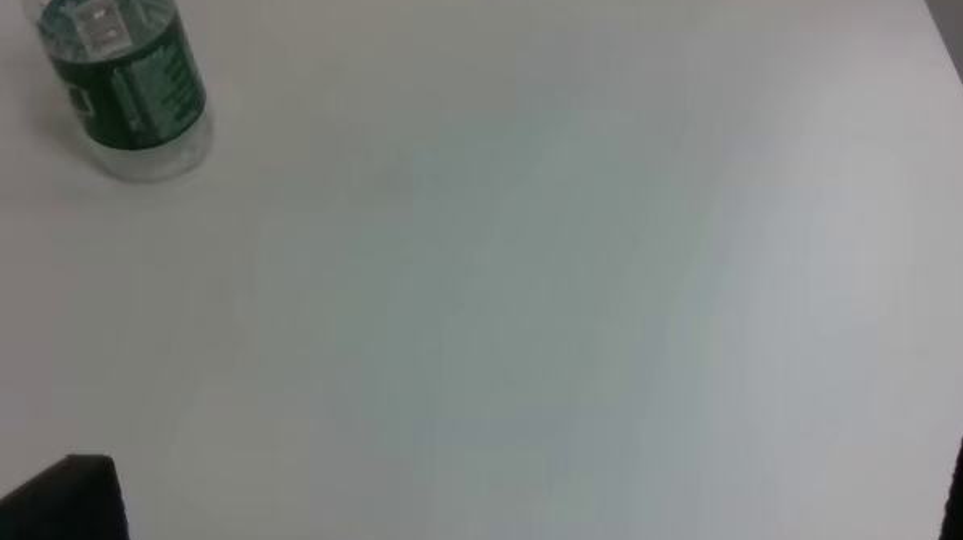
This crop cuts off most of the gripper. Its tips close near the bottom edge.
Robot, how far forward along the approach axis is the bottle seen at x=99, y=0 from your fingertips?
0.285m
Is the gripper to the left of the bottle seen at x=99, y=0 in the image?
Nope
